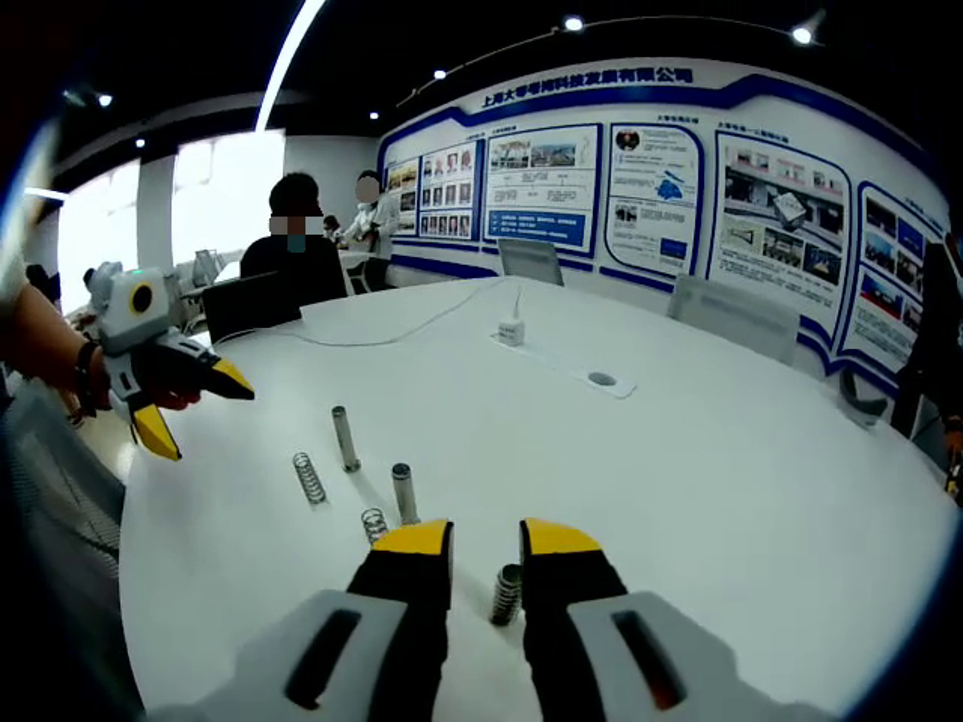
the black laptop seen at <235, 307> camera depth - 48.5 centimeters
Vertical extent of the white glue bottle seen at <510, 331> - 3.8 centimeters
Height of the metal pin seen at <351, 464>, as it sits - 5.6 centimeters
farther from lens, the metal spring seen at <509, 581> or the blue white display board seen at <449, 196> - the blue white display board
